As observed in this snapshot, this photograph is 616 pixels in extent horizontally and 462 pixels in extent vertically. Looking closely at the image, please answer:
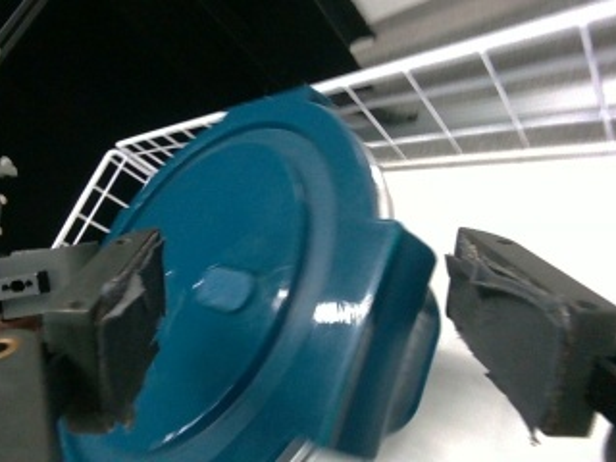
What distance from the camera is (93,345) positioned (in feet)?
0.21

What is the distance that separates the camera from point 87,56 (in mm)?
786

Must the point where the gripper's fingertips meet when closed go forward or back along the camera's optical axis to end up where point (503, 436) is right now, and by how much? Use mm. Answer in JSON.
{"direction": "forward", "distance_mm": 175}

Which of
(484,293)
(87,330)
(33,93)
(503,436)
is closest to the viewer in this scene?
(87,330)

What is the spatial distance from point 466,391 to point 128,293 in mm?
298

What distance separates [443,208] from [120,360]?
35.6 cm

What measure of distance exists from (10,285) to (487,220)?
0.34 metres

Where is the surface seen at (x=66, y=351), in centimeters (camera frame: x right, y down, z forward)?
(-4.0, 2.0, 6.5)

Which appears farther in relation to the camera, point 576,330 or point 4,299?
point 4,299

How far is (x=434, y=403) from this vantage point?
1.056 ft

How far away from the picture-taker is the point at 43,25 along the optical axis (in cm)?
72.6

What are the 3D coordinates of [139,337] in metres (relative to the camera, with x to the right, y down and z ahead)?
(-0.033, 0.021, 0.080)

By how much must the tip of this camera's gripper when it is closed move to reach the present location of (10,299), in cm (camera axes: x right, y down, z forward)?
(-11.4, 2.0, 3.9)

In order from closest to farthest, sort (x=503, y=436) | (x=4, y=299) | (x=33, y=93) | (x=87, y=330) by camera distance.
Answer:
(x=87, y=330) < (x=4, y=299) < (x=503, y=436) < (x=33, y=93)

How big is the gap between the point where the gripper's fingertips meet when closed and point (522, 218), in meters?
0.29

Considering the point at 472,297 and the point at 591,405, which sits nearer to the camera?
the point at 591,405

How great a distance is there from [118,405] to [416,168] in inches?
15.66

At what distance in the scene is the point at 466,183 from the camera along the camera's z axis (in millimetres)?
388

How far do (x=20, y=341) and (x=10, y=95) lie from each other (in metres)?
0.85

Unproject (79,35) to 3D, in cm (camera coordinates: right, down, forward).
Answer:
(-44.2, -37.9, 77.0)

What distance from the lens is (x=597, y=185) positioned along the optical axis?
322 mm

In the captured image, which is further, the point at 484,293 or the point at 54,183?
the point at 54,183

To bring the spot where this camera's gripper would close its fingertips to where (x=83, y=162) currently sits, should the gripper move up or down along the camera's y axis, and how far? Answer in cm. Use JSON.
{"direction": "up", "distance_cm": 14.5}

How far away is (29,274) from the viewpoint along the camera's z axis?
147 mm

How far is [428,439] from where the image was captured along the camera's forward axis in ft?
1.03

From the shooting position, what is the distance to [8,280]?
14.8 cm

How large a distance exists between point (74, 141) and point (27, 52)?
0.564ft
